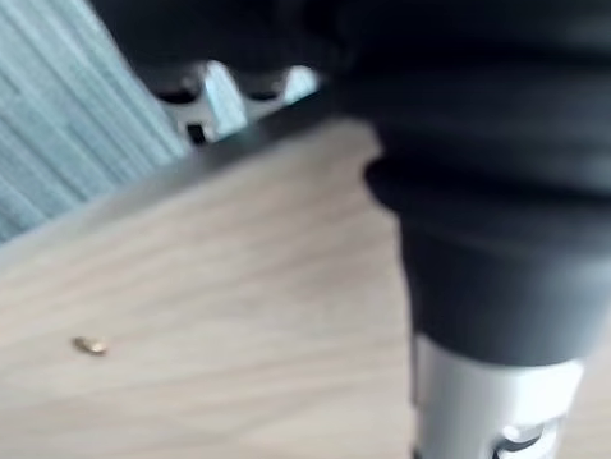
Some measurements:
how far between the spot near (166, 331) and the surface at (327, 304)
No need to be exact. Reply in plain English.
That's roughly 6 centimetres.
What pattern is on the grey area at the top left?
It has thin, roughly parallel streaks in lighter and darker grey.
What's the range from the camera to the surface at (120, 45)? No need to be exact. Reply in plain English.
Roughly 7 centimetres.
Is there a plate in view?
No, there's no plate.
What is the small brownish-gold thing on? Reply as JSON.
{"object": "small brownish-gold thing", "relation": "on", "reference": "pale wood-look surface"}
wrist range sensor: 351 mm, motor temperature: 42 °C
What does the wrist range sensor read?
The wrist range sensor reads 351 mm.
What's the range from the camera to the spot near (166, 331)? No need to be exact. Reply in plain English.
It's roughly 13 centimetres from the lens.
